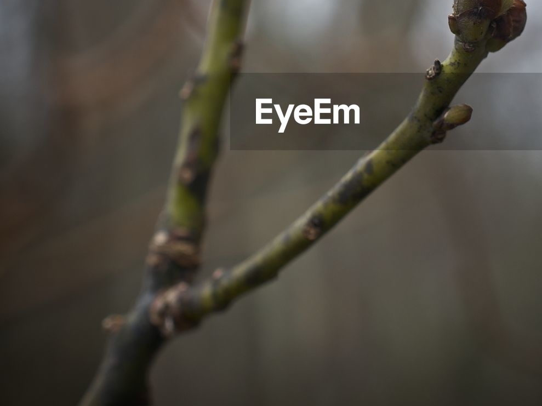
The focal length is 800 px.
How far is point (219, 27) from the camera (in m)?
0.137
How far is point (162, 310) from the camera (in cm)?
12.7
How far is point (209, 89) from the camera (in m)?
0.140
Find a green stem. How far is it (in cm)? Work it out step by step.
Position in the image: (335, 196)
Opposite edges: (183, 322), (484, 56)
Size in the image = √((484 - 183)² + (322 - 56)²) = 402 px
True size ≈ 4.8 cm
Depth = focal length × true size / size in the image = 800 × 4.8 / 402 = 9.6 cm
